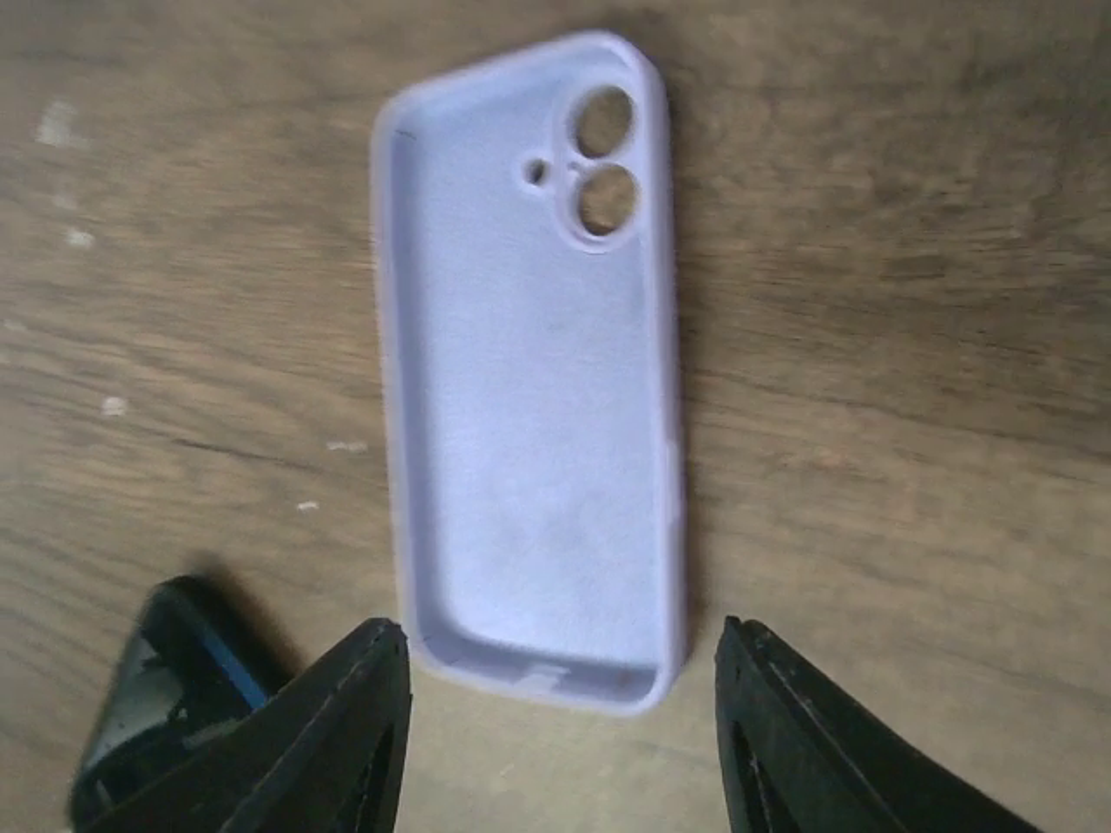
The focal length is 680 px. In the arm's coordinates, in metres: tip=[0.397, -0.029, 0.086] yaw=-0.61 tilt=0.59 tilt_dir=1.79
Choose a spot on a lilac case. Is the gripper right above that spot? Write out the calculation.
Lilac case: pixel (530, 360)
Going straight down, the gripper lands at: (686, 558)
Error right in the image ≈ -0.040 m
Error up in the image ≈ 0.045 m
Image right, in the arm's axes = (cos(yaw), sin(yaw)) = (cos(-0.61), sin(-0.61)) = (0.820, -0.573)
Image up, in the arm's axes = (-sin(yaw), cos(yaw)) = (0.573, 0.820)
Move = error right × image right + error up × image up = -0.040 × (0.820, -0.573) + 0.045 × (0.573, 0.820) = (-0.007, 0.060) m
Goal = tip + move = (0.397, -0.029) + (-0.007, 0.060) = (0.390, 0.031) m
Length of the move = √((-0.007)² + 0.060²) = 0.060 m
Lined up (within 0.02 m)? 0.060 ≥ 0.02, so no
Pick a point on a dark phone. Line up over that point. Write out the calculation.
Dark phone: pixel (195, 672)
Going straight down, the gripper lands at: (686, 558)
Error right in the image ≈ -0.170 m
Error up in the image ≈ -0.059 m
Image right, in the arm's axes = (cos(yaw), sin(yaw)) = (cos(-0.61), sin(-0.61)) = (0.820, -0.573)
Image up, in the arm's axes = (-sin(yaw), cos(yaw)) = (0.573, 0.820)
Move = error right × image right + error up × image up = -0.170 × (0.820, -0.573) + (-0.059) × (0.573, 0.820) = (-0.173, 0.049) m
Goal = tip + move = (0.397, -0.029) + (-0.173, 0.049) = (0.224, 0.020) m
Length of the move = √((-0.173)² + 0.049²) = 0.180 m
Lined up to begin with (within 0.02 m)? 0.180 ≥ 0.02, so no
